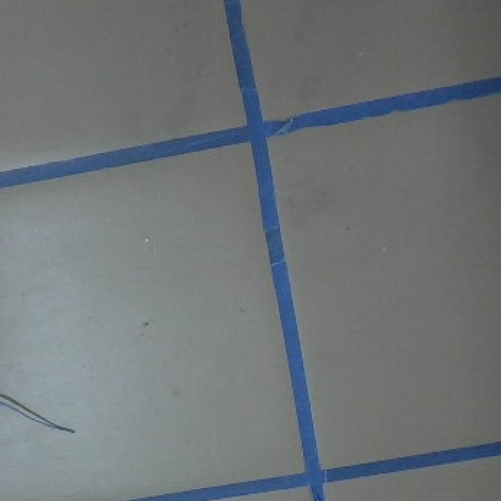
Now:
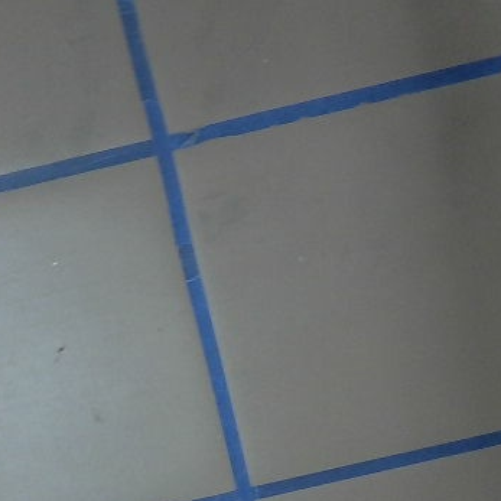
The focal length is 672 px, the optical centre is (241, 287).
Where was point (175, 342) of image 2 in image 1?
[255, 323]
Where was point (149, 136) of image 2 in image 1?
[244, 122]
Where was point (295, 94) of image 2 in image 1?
[388, 88]
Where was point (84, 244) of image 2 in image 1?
[175, 223]
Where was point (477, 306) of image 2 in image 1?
out of view
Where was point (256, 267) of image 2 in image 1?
[339, 254]
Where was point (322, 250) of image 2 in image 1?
[405, 241]
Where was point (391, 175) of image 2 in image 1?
[478, 171]
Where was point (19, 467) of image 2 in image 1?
[97, 435]
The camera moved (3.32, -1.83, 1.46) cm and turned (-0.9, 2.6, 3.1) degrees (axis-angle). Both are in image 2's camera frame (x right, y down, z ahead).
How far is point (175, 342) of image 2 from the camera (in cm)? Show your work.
Match in image 1: (255, 323)
Lens distortion: small
With the camera's turn undone = (255, 323) rotated by (0.9, -2.6, -3.1) degrees = (226, 312)
Disparity in x = 226 - 175 = 51 px
Pixels from centre = 226 - 241 = -15 px
Depth = (focal length * move right - pixels from centre * move ahead) / disparity = (672 * 3.32 - (-15) * 1.46) / 51 = (2231.04 - (-21.9)) / 51 = 2252.94 / 51 = 44.2 cm
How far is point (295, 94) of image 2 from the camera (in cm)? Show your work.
Match in image 1: (388, 88)
Lens distortion: small
With the camera's turn undone = (388, 88) rotated by (0.9, -2.6, -3.1) degrees = (346, 71)
Disparity in x = 346 - 295 = 51 px
Pixels from centre = 346 - 241 = 105 px
Depth = (focal length * move right - pixels from centre * move ahead) / disparity = (672 * 3.32 - 105 * 1.46) / 51 = (2231.04 - 153.3) / 51 = 2077.74 / 51 = 40.7 cm
